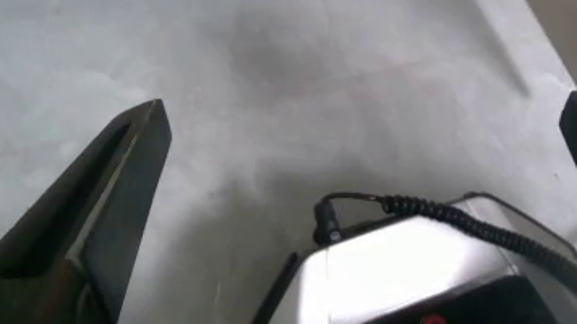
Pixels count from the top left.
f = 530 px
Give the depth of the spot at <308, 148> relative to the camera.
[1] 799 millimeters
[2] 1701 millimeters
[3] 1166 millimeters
[1]

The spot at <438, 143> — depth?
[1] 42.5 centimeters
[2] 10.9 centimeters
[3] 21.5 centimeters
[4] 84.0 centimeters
[4]

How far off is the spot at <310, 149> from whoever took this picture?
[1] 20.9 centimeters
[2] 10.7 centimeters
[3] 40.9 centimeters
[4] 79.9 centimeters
[4]

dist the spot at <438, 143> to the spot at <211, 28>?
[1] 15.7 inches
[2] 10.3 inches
[1]

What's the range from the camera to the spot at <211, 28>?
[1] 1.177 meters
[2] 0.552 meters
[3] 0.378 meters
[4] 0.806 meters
[4]

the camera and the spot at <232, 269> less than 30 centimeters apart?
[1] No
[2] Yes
[1]

